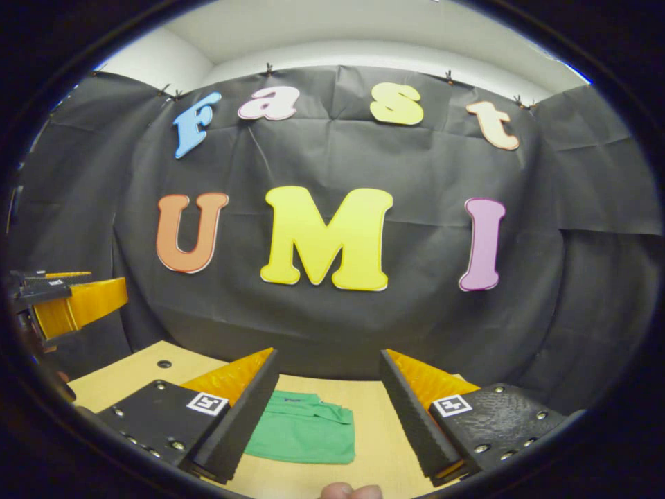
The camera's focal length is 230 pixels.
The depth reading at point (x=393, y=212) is 59 centimeters.
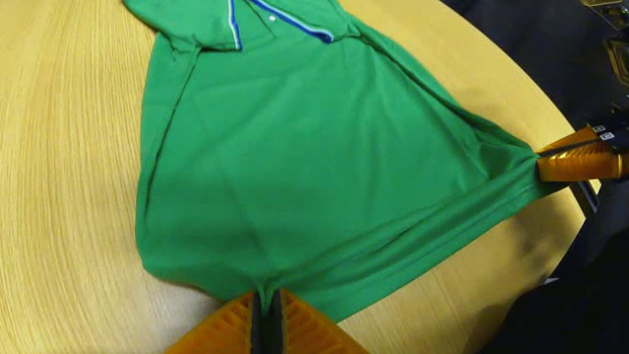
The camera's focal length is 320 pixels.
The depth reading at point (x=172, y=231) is 16 centimeters.
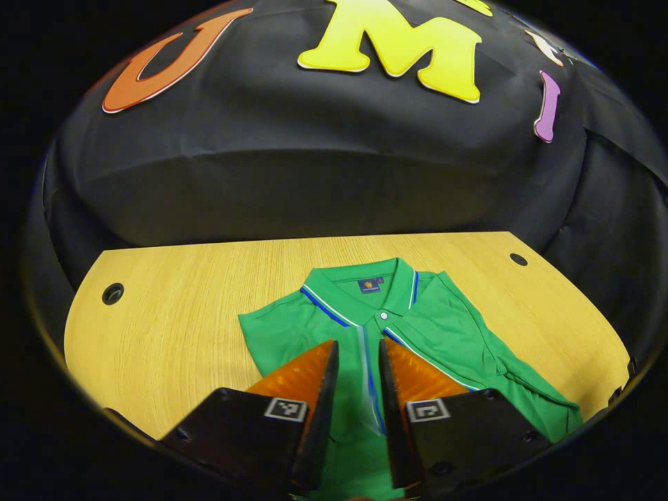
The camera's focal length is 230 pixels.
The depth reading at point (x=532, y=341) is 18 centimeters.
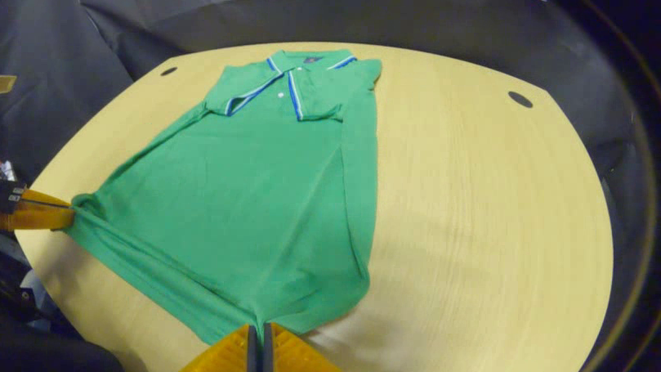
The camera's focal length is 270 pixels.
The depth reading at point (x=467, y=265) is 19 centimeters.
